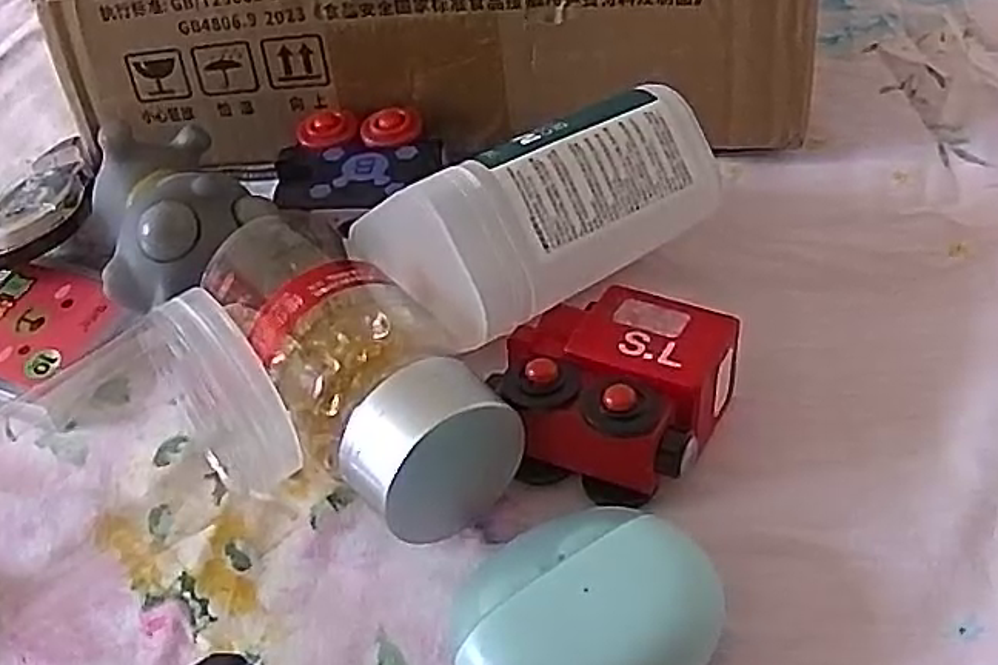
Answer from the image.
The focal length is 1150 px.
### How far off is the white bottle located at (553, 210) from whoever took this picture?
10.9 inches

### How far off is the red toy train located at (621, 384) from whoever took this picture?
10.6 inches

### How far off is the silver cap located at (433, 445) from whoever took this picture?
9.7 inches

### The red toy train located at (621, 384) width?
2.1 inches

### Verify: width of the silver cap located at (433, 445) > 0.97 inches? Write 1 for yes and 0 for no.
1

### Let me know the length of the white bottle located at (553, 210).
3.5 inches

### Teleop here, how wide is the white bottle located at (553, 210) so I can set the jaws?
1.6 inches

